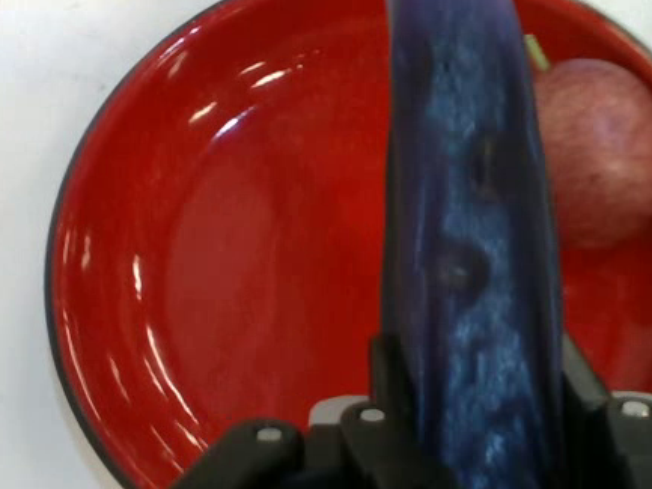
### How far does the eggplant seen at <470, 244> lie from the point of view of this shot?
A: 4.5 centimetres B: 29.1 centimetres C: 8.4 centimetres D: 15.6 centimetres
D

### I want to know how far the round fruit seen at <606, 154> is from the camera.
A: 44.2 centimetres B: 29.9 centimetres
B

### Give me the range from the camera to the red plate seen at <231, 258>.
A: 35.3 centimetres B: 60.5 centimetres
A

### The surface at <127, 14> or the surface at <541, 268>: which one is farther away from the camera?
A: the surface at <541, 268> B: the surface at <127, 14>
B

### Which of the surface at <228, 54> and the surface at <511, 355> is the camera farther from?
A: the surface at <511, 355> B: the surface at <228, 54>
B

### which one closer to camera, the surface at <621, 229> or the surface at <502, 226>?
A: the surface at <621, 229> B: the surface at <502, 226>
B

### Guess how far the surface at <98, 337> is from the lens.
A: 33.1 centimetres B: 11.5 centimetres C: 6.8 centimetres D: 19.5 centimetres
A

